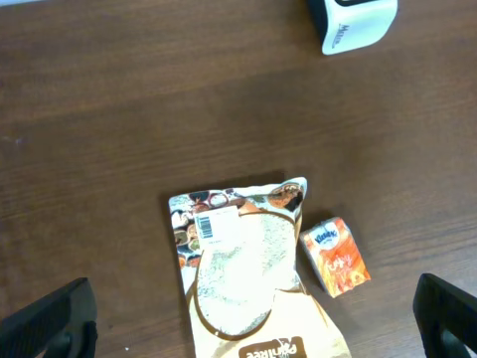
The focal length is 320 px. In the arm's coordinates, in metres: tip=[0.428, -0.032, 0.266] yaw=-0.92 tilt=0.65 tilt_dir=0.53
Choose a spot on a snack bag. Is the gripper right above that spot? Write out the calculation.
Snack bag: at (328, 242)
Where the gripper would land: (233, 256)
Error right in the picture ≈ 0.103 m
Error up in the picture ≈ 0.016 m
Picture right, in the arm's axes = (cos(yaw), sin(yaw)) = (cos(-0.92), sin(-0.92)) = (0.606, -0.796)
Picture up, in the arm's axes = (-sin(yaw), cos(yaw)) = (0.796, 0.606)
Move = error right × picture right + error up × picture up = 0.103 × (0.606, -0.796) + 0.016 × (0.796, 0.606) = (0.075, -0.072) m
Goal = tip + move = (0.428, -0.032) + (0.075, -0.072) = (0.503, -0.104) m
Length of the move = √(0.075² + (-0.072)²) = 0.104 m
Lined up (within 0.02 m)? 0.104 ≥ 0.02, so no
